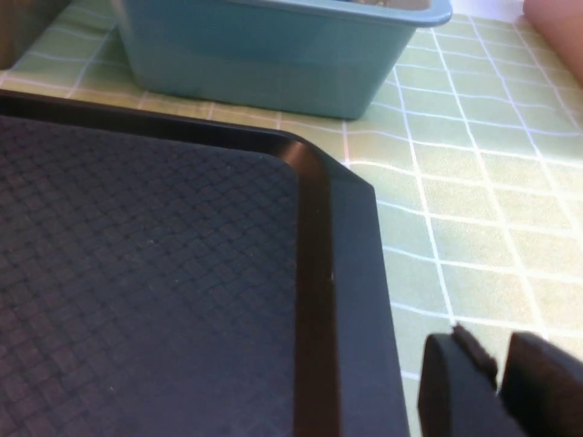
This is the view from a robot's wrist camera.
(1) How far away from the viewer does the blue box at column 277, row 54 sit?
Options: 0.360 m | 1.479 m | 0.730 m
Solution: 0.360 m
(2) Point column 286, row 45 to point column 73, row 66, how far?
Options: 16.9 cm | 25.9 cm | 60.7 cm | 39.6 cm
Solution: 16.9 cm
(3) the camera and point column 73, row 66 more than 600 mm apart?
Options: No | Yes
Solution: No
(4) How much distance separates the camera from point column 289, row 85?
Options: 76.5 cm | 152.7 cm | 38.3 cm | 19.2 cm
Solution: 38.3 cm
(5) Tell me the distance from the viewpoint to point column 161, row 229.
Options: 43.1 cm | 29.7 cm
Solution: 29.7 cm
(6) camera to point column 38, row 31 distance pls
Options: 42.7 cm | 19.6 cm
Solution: 42.7 cm
